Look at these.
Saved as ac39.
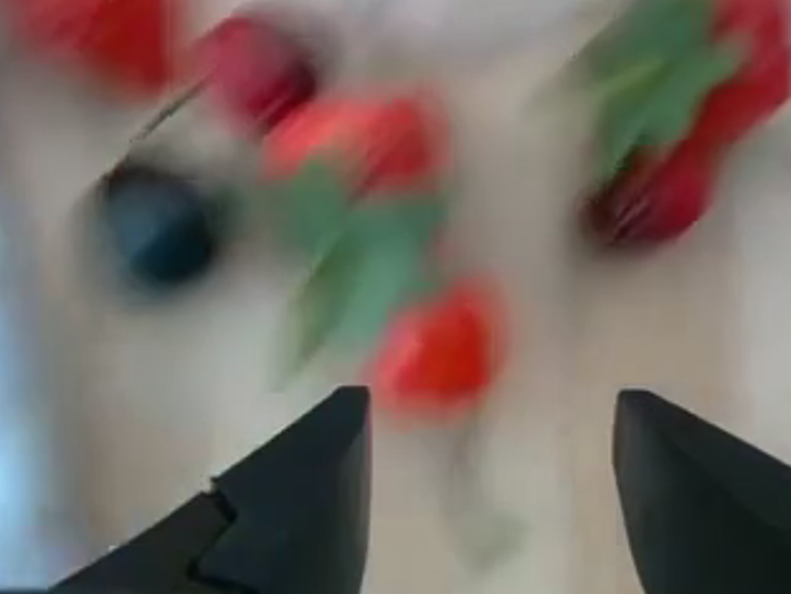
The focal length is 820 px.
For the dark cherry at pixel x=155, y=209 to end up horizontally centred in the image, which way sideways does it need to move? right
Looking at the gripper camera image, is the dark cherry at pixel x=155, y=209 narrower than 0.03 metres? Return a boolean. true
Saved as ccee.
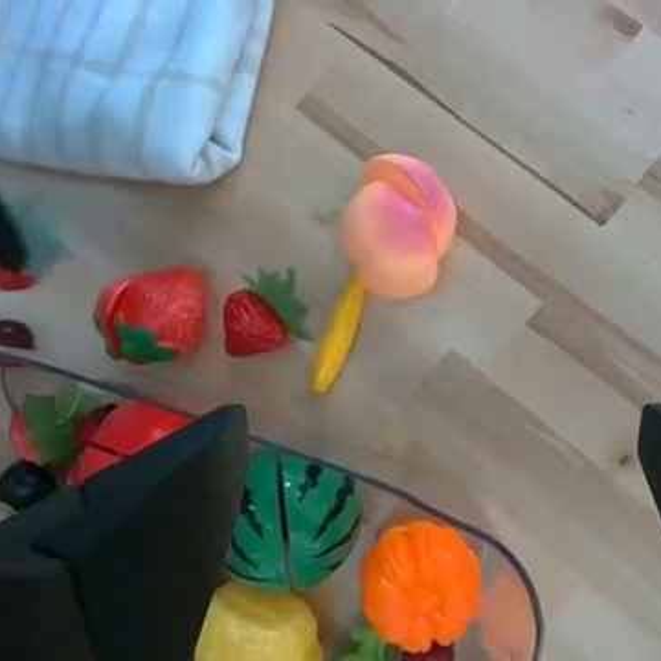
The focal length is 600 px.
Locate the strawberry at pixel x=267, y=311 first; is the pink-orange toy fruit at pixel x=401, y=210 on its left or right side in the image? right
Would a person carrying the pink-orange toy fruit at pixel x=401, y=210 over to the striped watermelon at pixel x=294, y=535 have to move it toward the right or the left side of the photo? left
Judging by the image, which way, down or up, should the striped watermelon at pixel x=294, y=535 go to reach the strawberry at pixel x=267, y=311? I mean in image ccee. up
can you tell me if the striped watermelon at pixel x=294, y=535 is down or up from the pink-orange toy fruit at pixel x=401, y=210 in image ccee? down
